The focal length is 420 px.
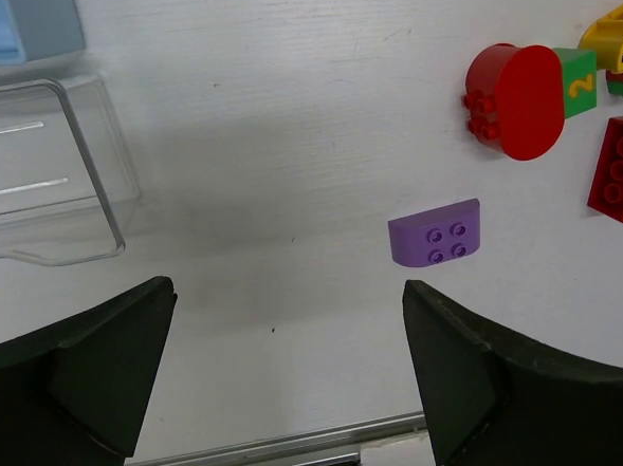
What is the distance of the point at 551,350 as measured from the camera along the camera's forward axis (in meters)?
0.09

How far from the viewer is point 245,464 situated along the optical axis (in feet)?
1.21

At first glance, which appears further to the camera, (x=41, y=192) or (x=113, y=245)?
(x=113, y=245)

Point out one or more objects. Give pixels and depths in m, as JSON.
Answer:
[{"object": "purple lego", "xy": [436, 233], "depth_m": 0.269}]

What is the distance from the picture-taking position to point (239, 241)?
0.27m

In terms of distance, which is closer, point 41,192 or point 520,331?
point 41,192

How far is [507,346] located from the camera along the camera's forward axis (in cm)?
8.5

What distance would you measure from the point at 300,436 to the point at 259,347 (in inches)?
4.46

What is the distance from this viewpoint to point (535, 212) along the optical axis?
0.990ft

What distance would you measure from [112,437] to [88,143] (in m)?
0.18

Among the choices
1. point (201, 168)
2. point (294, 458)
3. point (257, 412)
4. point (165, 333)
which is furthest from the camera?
point (294, 458)

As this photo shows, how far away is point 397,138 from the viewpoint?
0.26 metres

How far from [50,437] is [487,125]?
24.4cm

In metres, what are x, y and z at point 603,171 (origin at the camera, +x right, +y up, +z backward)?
(0.201, 0.042, -0.288)

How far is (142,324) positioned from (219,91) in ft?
0.49

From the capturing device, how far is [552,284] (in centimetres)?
33.6

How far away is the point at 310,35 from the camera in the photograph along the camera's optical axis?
0.23 m

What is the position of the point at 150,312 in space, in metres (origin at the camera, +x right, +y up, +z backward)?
(-0.051, -0.025, -0.129)
